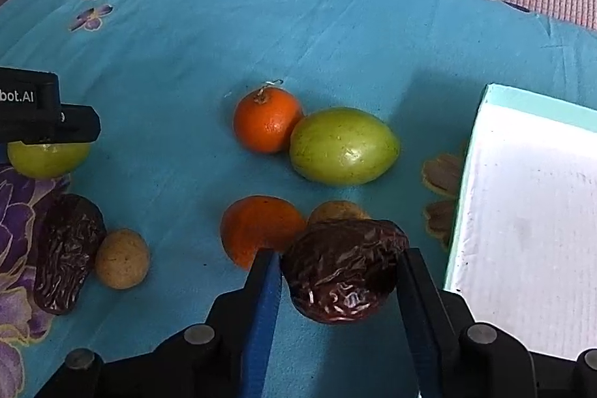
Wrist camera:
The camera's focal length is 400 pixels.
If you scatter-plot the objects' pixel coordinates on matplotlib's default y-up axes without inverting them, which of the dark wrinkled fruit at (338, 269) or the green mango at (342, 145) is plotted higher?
the dark wrinkled fruit
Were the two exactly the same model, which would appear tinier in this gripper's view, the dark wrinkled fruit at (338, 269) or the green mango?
the green mango
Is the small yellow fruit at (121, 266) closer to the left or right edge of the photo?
left
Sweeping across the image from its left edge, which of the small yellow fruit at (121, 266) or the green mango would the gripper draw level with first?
the small yellow fruit
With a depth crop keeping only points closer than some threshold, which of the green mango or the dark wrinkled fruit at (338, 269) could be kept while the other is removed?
the dark wrinkled fruit
